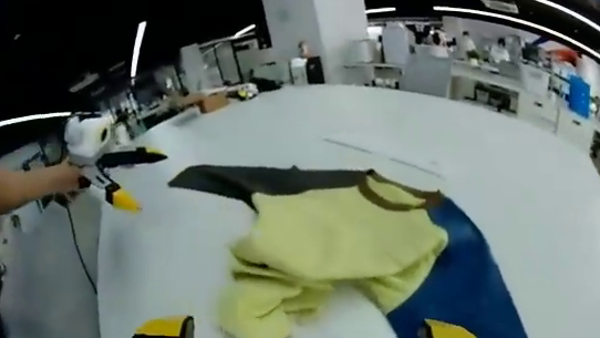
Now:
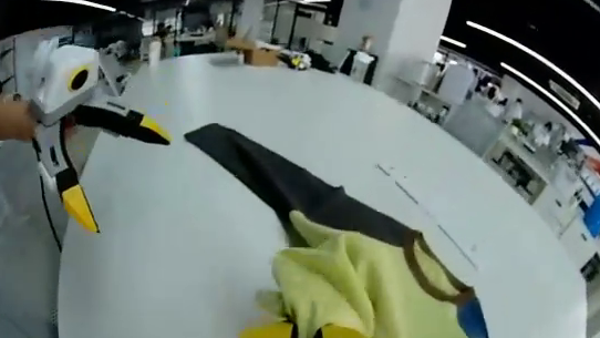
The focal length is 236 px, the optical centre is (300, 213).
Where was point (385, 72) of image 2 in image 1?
[332, 66]
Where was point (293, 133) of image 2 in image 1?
[251, 147]
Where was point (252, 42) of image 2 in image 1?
[201, 93]
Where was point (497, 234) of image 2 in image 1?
[461, 144]
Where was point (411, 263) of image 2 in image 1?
[367, 194]
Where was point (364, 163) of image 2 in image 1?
[314, 143]
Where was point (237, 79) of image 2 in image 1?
[199, 128]
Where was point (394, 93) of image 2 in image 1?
[348, 80]
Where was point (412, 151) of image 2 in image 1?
[358, 117]
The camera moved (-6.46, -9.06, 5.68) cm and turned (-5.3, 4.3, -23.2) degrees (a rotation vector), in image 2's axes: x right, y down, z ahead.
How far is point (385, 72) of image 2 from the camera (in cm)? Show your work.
Match in image 1: (332, 66)
Lens distortion: too large to triangulate
Depth: about 228.9 cm
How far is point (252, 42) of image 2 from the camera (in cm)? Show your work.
Match in image 1: (201, 93)
Lens distortion: too large to triangulate
Depth: about 97.9 cm
